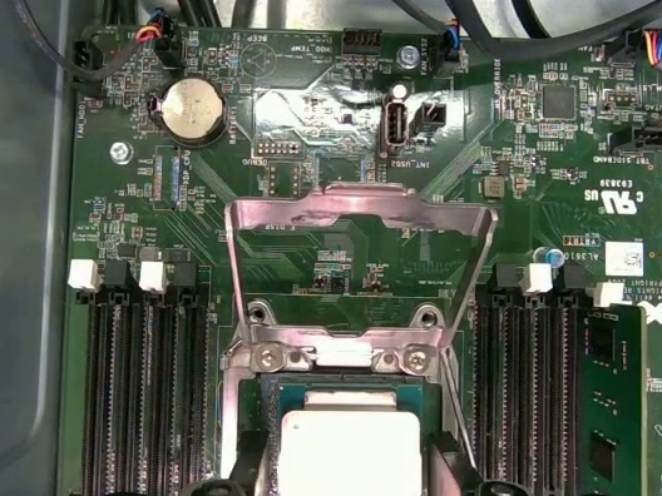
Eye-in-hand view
> What's the distance to the cpu near x=350, y=470 from the camera position?
0.145 meters
> What's the distance to the point at x=638, y=43 from the camera position?
0.157 meters
> What's the distance to the round coin battery near x=193, y=108 from the camera position?
0.158 meters
